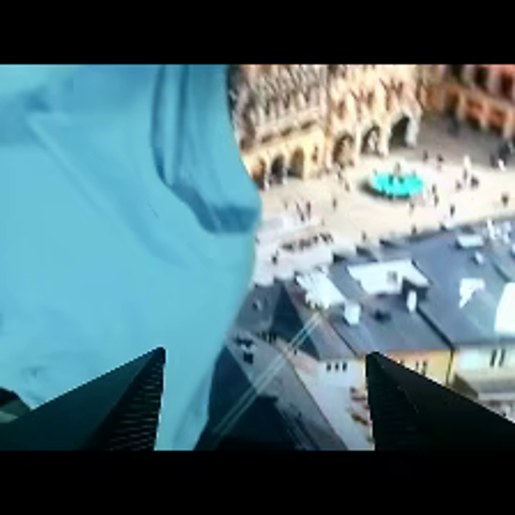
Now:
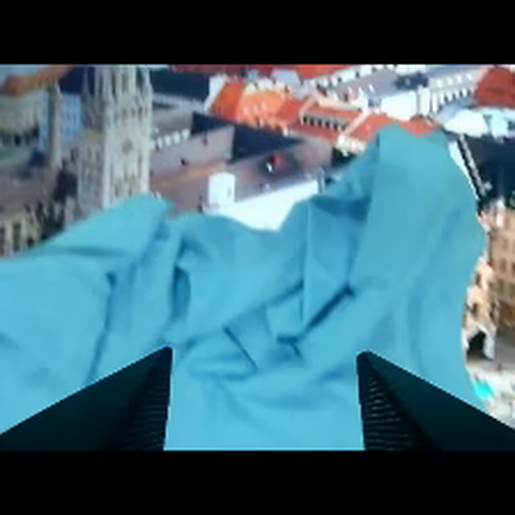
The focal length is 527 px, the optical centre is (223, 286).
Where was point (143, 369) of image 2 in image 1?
on the gripper
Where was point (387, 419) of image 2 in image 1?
on the gripper
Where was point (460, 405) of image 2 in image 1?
on the gripper
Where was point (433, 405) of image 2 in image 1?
on the gripper
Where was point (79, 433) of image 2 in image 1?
on the gripper
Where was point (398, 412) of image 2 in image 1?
on the gripper
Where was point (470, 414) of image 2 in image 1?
on the gripper
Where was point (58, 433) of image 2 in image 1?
on the gripper
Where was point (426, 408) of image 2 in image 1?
on the gripper
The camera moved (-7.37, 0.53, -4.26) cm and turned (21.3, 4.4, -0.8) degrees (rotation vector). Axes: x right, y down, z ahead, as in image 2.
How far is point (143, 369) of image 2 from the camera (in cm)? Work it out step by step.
Match in image 1: it moves with the camera, so can't triangulate
Depth ≈ 14.5 cm
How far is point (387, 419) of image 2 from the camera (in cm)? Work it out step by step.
Match in image 1: it moves with the camera, so can't triangulate
Depth ≈ 13.8 cm
